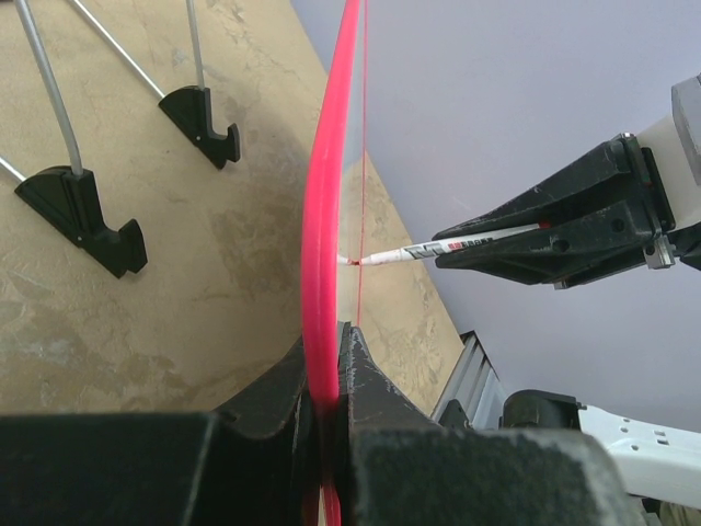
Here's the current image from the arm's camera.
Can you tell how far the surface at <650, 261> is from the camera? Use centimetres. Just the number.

23.2

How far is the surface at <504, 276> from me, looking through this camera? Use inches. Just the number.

11.9

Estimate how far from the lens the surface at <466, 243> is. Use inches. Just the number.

11.1

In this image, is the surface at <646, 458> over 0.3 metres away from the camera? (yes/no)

yes

